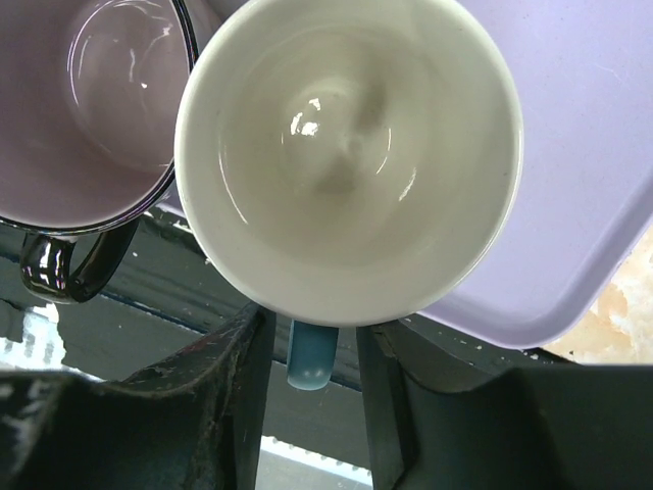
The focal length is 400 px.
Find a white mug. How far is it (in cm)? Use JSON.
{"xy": [348, 135], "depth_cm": 16.7}
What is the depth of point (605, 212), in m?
0.20
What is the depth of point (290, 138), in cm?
16.3
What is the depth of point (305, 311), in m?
0.10
